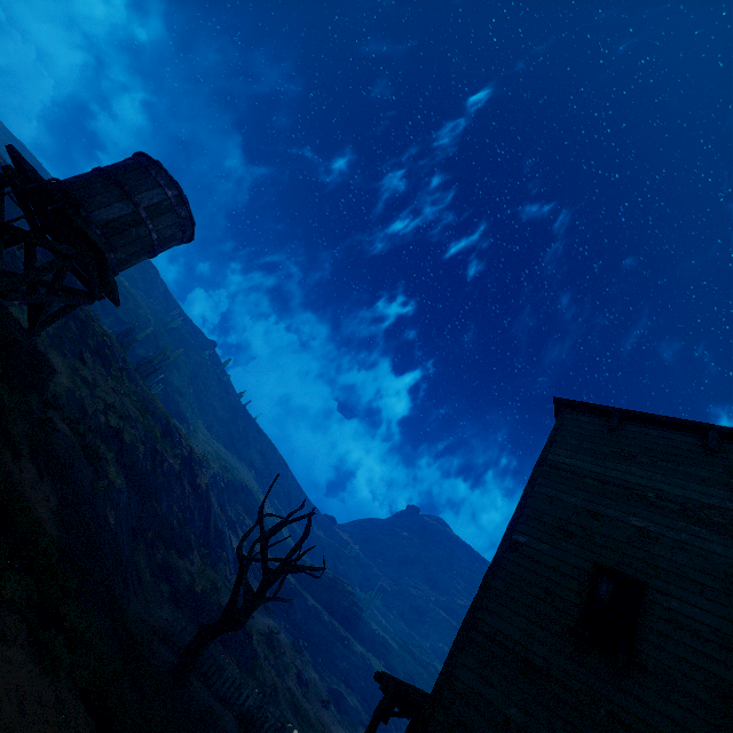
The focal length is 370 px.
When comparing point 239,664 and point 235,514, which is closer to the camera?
point 239,664

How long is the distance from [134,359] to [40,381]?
42.6 m

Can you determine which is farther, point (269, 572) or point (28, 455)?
point (269, 572)

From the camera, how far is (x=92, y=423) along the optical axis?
17.1m

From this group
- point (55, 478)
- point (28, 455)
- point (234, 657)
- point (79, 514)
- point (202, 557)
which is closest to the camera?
point (28, 455)

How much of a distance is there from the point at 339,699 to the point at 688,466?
44030mm

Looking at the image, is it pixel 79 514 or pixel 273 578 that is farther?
pixel 273 578

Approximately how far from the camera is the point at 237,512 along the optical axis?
47000mm

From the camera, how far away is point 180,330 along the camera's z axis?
77.2m

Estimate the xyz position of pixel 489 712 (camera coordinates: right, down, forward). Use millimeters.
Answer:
(1928, 5424, 5738)

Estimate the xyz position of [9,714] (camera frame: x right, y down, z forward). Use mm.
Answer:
(-3687, 3592, 3787)

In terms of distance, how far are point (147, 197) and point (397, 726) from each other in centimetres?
5802

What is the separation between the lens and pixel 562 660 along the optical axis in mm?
5945

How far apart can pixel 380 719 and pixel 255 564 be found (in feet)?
131

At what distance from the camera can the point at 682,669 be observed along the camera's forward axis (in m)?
5.42

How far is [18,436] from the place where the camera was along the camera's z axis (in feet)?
27.0

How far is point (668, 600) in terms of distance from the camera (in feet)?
20.0

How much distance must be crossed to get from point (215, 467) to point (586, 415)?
44386 millimetres

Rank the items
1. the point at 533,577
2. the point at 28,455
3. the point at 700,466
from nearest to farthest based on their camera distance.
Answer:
the point at 533,577, the point at 700,466, the point at 28,455

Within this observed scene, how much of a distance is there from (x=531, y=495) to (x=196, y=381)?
75.6 metres

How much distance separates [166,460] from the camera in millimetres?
23891

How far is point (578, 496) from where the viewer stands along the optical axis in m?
7.96

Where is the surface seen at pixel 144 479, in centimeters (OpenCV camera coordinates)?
(-1226, 624, 2028)
